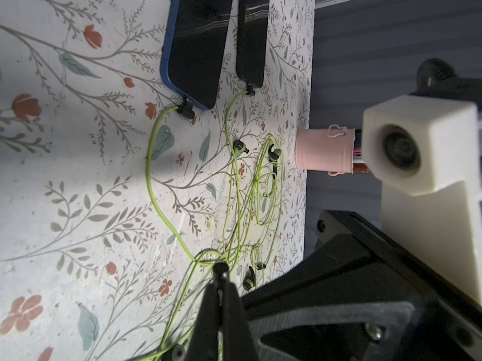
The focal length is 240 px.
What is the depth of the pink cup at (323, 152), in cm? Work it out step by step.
Physical size ≈ 8.4 cm
Edge pixels: (322, 170), (326, 129)
Apparent size = sqrt((326 - 322)^2 + (170 - 129)^2) = 41 px
Depth = focal length * physical size / apparent size = 240 * 8.4 / 41 = 49.2 cm
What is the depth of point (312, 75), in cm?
70.5
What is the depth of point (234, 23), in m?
0.28
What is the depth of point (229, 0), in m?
0.25
